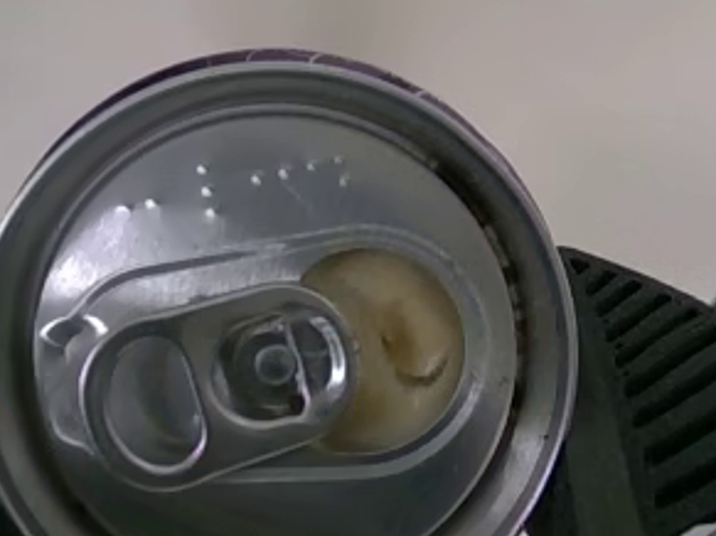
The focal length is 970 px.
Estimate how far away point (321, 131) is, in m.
0.091
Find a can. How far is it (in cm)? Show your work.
Location: (274, 335)
Edge pixels: (9, 215), (535, 498)
Apparent size = √((535 - 9)² + (498 - 215)²) = 597 px
Real size ≈ 5.5 cm
Distance from the camera = focal length × real size / apparent size = 970 × 5.5 / 597 = 8.9 cm
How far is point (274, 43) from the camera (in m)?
0.338
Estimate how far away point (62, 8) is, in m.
0.333
